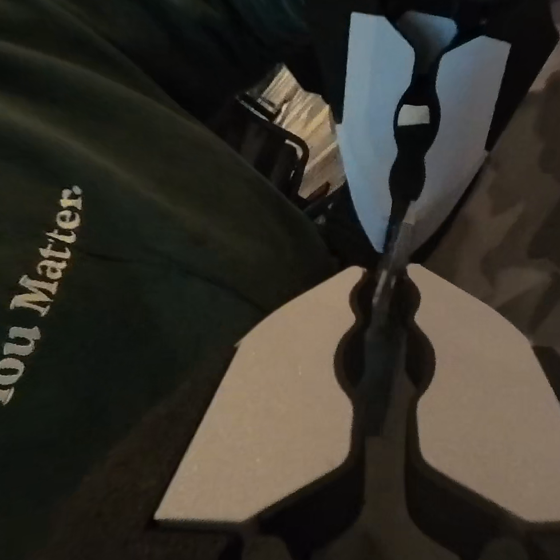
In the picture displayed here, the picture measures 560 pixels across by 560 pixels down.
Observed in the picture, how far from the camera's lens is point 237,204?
33.9cm

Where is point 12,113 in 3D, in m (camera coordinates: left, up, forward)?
(0.147, 0.096, 0.317)

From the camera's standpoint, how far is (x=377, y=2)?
0.584 ft

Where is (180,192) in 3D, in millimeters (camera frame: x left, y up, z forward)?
(58, 55, 322)

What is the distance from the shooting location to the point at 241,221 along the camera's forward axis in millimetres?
326

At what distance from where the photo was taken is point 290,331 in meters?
0.101

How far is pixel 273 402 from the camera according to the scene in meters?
0.083

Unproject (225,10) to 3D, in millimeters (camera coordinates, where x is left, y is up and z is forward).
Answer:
(36, 212, 395)

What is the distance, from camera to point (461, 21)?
179 mm

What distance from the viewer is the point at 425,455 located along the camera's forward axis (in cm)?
6.8

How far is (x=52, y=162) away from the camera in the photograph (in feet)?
0.989

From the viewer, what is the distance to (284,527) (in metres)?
0.065
